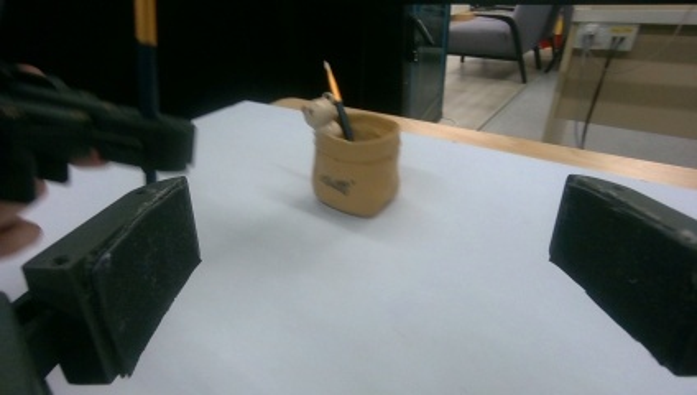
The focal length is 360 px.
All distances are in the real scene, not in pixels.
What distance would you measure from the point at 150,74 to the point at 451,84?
3243 mm

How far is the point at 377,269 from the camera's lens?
27.7cm

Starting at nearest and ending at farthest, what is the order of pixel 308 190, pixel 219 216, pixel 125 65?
pixel 219 216 < pixel 308 190 < pixel 125 65

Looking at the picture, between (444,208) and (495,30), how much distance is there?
3.20 metres

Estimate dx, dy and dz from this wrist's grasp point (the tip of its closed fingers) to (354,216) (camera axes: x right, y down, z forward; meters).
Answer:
(-0.003, 0.012, 0.225)

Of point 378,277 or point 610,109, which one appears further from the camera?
point 610,109

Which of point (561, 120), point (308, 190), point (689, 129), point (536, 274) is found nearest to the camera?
point (536, 274)

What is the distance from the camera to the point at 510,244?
293 mm

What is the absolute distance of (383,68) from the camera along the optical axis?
1.50 metres

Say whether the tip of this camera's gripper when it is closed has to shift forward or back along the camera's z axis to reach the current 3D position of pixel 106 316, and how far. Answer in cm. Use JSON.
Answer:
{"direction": "back", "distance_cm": 5.5}

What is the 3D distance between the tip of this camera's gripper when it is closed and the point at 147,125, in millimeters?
123

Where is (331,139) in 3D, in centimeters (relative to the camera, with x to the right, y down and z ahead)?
(-1.4, -4.9, 30.5)

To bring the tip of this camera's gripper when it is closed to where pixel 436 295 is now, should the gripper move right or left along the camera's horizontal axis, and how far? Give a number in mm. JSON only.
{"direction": "right", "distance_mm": 54}

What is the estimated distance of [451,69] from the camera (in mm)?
3547

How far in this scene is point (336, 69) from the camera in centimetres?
152.4

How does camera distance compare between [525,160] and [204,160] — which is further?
[204,160]

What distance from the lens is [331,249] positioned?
30.0 cm

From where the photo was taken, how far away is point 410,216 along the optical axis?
33.3 cm

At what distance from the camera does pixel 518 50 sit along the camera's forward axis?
2.98 metres

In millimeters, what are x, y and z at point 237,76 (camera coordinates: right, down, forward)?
(-436, -476, 1407)

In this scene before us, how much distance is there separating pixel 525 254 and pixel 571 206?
22.7cm

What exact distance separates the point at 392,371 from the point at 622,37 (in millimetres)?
1477

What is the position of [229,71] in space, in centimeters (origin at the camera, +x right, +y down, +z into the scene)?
(-45.7, -48.2, 137.0)

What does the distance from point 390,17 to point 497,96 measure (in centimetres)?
169.3

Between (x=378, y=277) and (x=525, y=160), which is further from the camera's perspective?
(x=525, y=160)

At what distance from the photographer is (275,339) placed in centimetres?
22.8

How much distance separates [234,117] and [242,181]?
224mm
